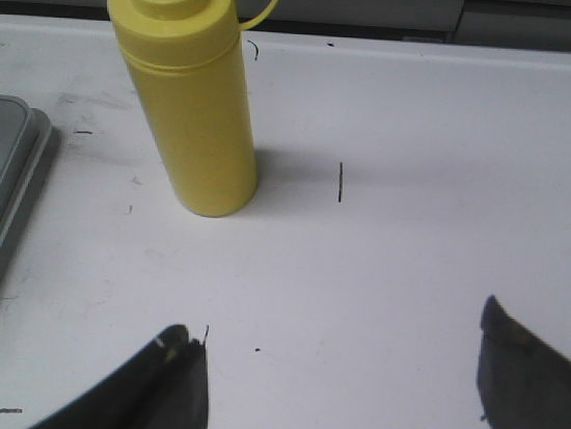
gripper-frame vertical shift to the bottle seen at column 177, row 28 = 70 millimeters up.
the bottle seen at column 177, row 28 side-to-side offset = 75 millimeters to the left.
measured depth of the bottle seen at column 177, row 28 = 240 millimeters.
